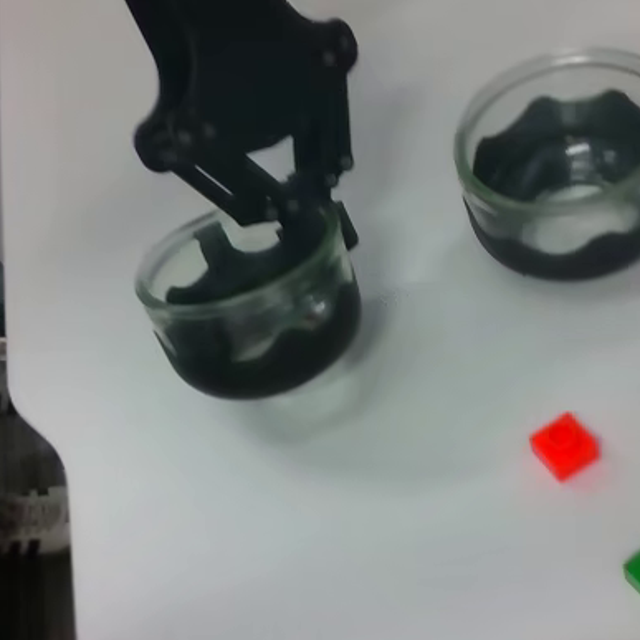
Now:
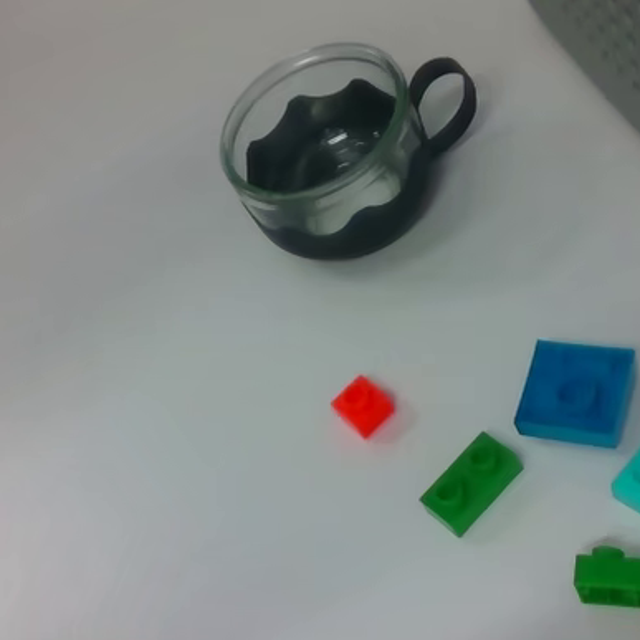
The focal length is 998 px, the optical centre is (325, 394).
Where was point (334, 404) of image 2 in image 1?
[533, 440]
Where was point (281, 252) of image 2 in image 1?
[492, 260]
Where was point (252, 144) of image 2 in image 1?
[483, 139]
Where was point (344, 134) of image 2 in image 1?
[586, 145]
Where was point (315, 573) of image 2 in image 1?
[487, 617]
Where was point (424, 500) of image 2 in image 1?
[627, 567]
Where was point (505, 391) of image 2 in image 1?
out of view
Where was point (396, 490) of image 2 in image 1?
[592, 548]
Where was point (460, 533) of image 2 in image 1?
out of view
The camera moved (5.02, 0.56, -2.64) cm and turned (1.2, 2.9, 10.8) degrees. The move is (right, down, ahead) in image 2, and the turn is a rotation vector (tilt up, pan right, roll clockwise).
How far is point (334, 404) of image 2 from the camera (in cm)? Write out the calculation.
Same point in image 1: (533, 440)
Lens distortion: small
Without the rotation = (533, 440) rotated by (-1.2, -2.9, -10.8) degrees = (488, 426)
Shift in x = 488 - 334 = 154 px
Pixels from centre = 488 - 325 = 163 px
Depth = (focal length * move right - pixels from centre * move ahead) / shift = (998 * 5.02 - 163 * (-2.64)) / 154 = (5009.96 - (-430.32)) / 154 = 5440.28 / 154 = 35.3 cm
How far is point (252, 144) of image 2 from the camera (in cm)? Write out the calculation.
Same point in image 1: (483, 139)
Lens distortion: small
Without the rotation = (483, 139) rotated by (-1.2, -2.9, -10.8) degrees = (383, 142)
Shift in x = 383 - 252 = 131 px
Pixels from centre = 383 - 325 = 58 px
Depth = (focal length * move right - pixels from centre * move ahead) / shift = (998 * 5.02 - 58 * (-2.64)) / 131 = (5009.96 - (-153.12)) / 131 = 5163.08 / 131 = 39.4 cm
